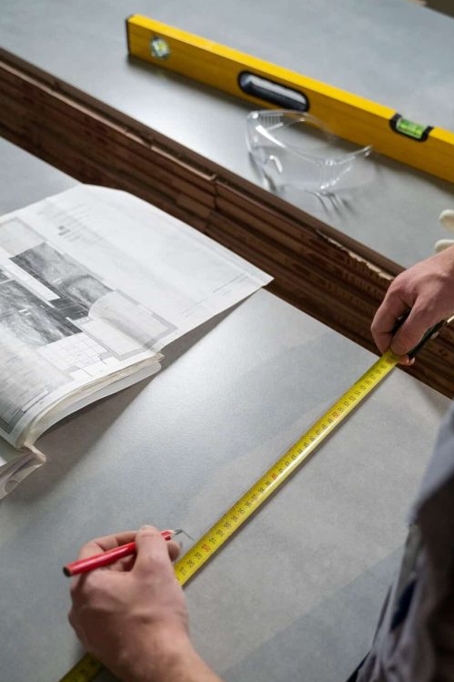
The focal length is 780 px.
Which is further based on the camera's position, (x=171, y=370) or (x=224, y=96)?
(x=224, y=96)

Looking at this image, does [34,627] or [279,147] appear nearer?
[34,627]

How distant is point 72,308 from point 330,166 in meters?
0.61

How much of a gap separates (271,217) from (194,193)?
0.60ft

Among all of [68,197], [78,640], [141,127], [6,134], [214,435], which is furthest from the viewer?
[6,134]

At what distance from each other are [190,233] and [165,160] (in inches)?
12.1

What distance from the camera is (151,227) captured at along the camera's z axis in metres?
1.28

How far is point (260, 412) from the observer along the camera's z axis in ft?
3.40

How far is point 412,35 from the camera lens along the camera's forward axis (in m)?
1.85

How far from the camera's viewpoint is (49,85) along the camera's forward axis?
1.67 meters

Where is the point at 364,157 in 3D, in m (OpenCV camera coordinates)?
(0.27, -0.36, 1.53)

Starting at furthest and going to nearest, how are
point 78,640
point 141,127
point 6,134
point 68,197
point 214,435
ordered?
point 6,134
point 141,127
point 68,197
point 214,435
point 78,640

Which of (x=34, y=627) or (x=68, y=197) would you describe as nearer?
(x=34, y=627)

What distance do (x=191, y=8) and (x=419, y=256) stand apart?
93 cm

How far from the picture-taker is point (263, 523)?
0.92 m

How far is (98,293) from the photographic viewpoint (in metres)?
1.15

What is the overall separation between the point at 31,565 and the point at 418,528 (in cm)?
50

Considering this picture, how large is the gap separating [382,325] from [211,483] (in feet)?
1.14

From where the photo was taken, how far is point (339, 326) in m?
1.52

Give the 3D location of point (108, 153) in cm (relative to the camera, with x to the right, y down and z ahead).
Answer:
(-25, -39, 165)

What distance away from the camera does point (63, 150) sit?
178 cm

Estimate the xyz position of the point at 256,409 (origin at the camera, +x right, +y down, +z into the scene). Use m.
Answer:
(0.04, 0.09, 1.04)

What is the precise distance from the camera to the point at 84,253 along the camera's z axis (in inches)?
47.6
